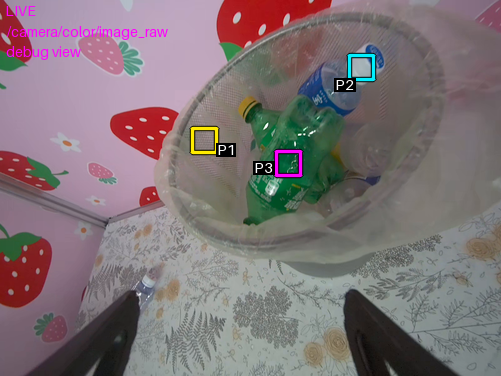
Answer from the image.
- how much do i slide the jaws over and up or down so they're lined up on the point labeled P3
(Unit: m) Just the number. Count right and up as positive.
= [0.048, 0.013]
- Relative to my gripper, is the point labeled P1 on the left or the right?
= left
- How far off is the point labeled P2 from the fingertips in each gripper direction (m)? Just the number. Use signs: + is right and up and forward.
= [0.120, 0.090, 0.170]
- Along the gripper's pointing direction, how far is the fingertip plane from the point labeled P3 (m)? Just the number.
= 0.125
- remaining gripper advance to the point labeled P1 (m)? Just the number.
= 0.242
